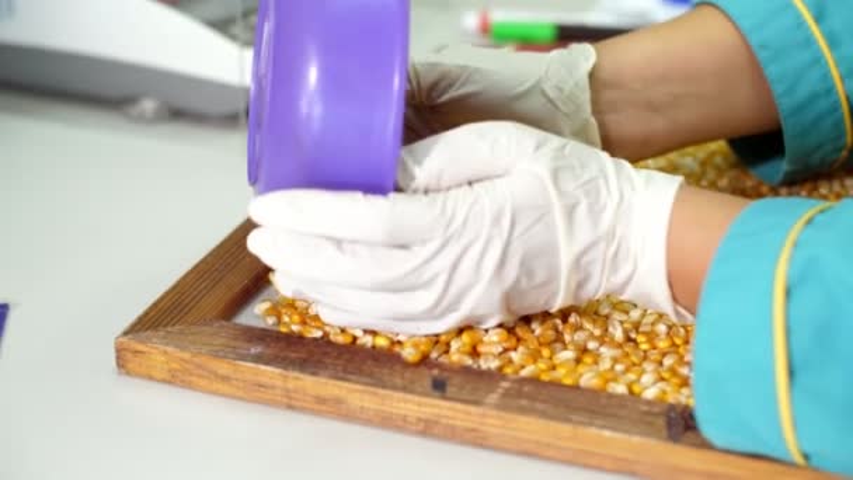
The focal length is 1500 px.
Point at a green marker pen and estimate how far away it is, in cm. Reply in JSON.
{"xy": [535, 30], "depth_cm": 104.3}
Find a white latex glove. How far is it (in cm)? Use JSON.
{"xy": [476, 236], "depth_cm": 64.1}
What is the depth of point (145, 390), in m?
0.656
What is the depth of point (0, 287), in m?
0.732
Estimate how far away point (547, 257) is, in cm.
65.2
